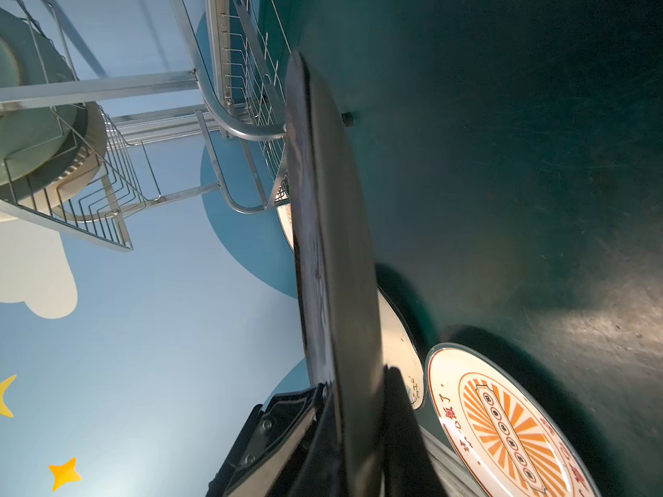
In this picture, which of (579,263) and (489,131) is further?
(489,131)

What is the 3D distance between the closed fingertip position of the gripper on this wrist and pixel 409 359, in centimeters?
31.9

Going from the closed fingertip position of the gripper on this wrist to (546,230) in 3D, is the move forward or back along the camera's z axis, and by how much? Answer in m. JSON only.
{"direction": "forward", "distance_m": 0.066}

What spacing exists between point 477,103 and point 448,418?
32.6 centimetres

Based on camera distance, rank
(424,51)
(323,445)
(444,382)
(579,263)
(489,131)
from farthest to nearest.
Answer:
1. (444,382)
2. (424,51)
3. (489,131)
4. (579,263)
5. (323,445)

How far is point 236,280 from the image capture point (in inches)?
32.02

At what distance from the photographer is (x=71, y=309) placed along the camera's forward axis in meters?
0.703

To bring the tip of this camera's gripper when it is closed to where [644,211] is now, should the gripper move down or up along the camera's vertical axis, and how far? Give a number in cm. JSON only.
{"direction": "up", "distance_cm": 6.0}

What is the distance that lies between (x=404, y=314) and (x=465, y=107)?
25.7 centimetres

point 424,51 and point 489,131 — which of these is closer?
point 489,131

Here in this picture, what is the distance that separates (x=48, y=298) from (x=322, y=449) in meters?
0.888

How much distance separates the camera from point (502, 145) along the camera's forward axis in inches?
6.70

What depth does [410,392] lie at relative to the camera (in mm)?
411

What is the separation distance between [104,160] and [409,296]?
41.4cm

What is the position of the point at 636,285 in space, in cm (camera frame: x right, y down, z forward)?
(15.8, 1.8, 13.1)

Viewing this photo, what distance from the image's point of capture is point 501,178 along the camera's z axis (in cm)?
17.9

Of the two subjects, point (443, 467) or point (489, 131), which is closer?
point (489, 131)

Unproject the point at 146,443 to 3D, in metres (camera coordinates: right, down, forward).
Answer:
(-0.429, 0.424, 0.728)

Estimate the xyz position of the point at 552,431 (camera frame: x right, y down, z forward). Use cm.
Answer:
(16.4, 12.7, 20.2)

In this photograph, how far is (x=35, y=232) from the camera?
27.27 inches

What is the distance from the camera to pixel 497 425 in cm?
26.6

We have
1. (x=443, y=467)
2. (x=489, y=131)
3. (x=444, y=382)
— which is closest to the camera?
(x=489, y=131)

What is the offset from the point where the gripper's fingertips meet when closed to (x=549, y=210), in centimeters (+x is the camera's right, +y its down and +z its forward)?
(12.6, -6.5, 6.0)

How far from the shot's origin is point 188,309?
30.48 inches

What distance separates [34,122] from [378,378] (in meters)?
0.374

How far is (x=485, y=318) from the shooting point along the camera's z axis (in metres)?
0.238

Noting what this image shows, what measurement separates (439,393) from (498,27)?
34.1 cm
